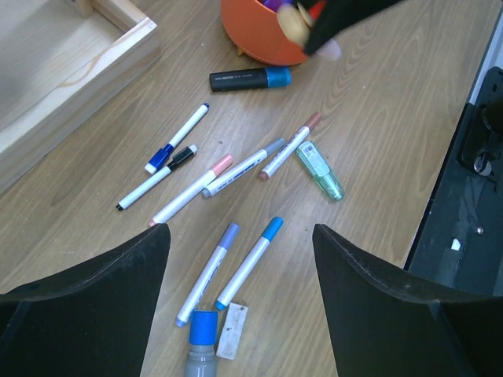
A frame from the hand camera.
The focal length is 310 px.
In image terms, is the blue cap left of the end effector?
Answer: yes
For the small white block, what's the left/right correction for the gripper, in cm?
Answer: For the small white block: 1.7 centimeters to the left.
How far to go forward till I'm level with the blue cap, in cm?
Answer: 1.1 centimeters from the fingertips.
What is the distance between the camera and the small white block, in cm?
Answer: Approximately 32.1 centimeters.
